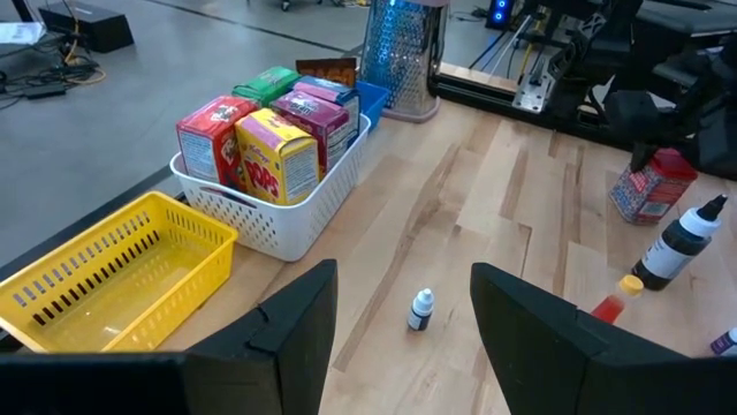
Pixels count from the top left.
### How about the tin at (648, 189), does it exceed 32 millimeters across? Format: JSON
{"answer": true}

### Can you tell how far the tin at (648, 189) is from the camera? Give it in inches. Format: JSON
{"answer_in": 18.0}

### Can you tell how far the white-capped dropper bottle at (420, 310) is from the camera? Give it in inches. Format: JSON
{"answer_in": 12.8}

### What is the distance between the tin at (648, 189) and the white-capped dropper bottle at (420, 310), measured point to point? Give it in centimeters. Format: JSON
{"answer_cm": 34.7}

